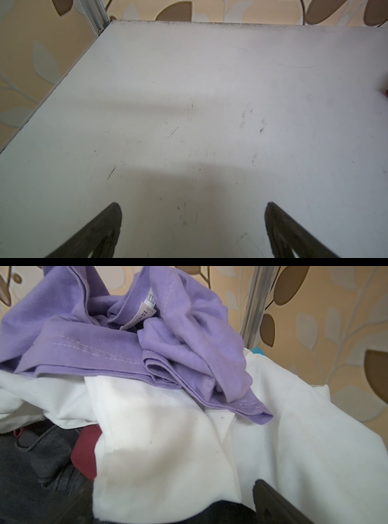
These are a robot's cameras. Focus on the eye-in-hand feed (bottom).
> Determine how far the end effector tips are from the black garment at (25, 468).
approximately 17.1 centimetres
